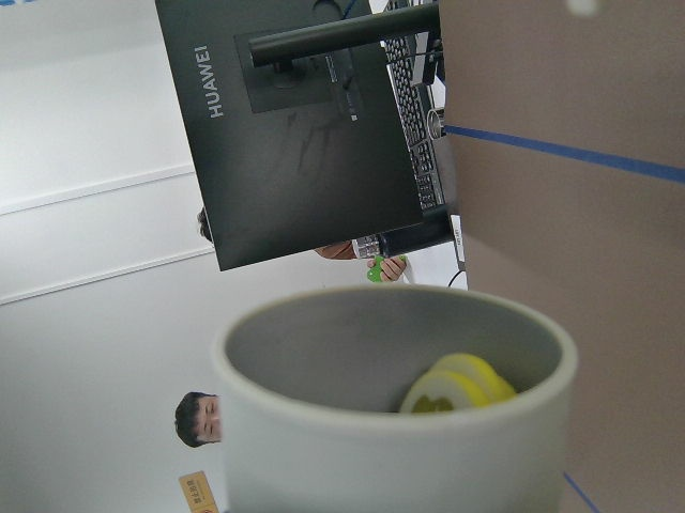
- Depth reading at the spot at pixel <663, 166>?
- 0.34 meters.
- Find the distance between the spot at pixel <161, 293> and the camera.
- 2.58 meters.
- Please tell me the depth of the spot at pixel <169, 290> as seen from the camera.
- 2.58 meters.
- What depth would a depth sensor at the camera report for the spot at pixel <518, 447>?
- 0.09 meters.
